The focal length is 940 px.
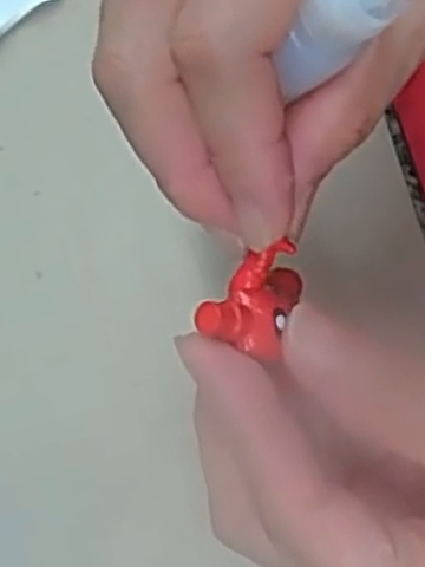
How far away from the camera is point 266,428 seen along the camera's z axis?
197mm

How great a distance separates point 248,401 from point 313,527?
28 millimetres

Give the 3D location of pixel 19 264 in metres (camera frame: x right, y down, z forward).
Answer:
(-0.070, -0.008, 0.351)

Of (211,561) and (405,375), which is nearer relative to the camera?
(405,375)

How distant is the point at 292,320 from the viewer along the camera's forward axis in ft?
0.667

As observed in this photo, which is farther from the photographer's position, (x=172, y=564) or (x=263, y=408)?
(x=172, y=564)

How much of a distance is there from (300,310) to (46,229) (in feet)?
0.557

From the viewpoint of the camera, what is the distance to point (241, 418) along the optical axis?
19.7 cm

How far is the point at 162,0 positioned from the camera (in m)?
0.176

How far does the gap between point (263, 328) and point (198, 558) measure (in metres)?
0.148

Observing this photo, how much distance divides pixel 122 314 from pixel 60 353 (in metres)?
0.026

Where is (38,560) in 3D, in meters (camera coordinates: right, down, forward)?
(-0.057, 0.090, 0.330)

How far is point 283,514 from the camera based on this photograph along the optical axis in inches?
7.65

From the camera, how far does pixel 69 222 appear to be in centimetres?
35.2

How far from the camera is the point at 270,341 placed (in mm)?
203

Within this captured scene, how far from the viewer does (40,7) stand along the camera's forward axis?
0.360 metres

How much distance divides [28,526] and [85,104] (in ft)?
0.488

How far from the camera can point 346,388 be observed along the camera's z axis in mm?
200

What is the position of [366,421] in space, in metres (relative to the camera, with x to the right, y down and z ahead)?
(0.032, 0.028, 0.198)
